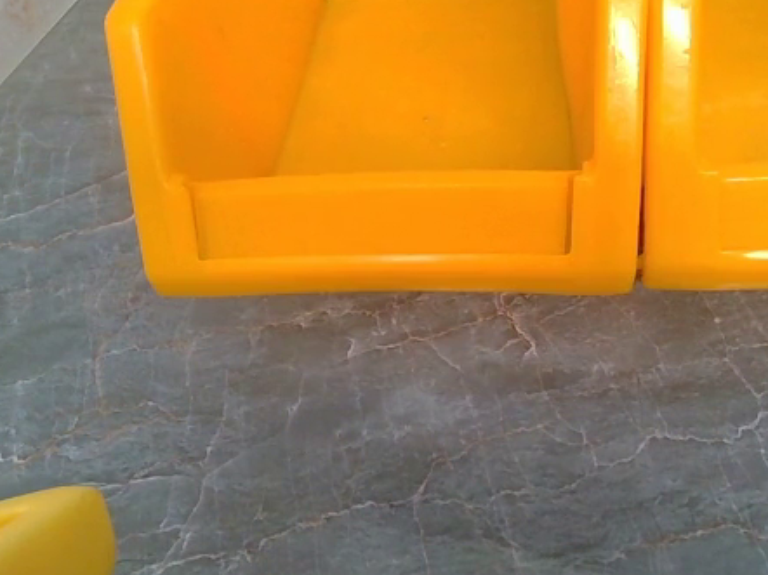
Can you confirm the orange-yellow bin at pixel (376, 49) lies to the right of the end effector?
no
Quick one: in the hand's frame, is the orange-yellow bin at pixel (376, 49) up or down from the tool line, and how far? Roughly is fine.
In the gripper's frame, the vertical correction needed to align with the orange-yellow bin at pixel (376, 49) is 3 cm up.
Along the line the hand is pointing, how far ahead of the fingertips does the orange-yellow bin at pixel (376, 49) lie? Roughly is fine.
The remaining forward travel before the fingers are even with the orange-yellow bin at pixel (376, 49) is 21 cm.
